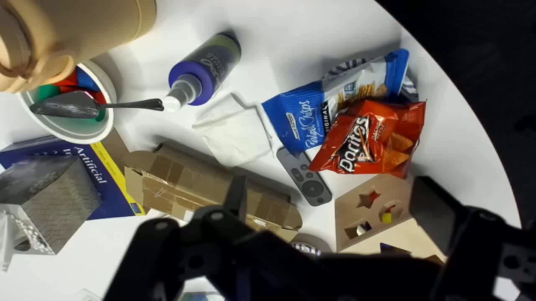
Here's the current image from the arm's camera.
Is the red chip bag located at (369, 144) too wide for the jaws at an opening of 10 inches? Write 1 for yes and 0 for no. 0
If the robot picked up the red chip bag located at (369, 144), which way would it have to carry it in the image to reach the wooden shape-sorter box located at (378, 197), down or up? Down
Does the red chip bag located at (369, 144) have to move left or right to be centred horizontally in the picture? Left
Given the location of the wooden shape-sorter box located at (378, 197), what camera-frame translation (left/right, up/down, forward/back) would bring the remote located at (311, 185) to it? 3.8 inches to the right, 0.5 inches down, 2.6 inches back
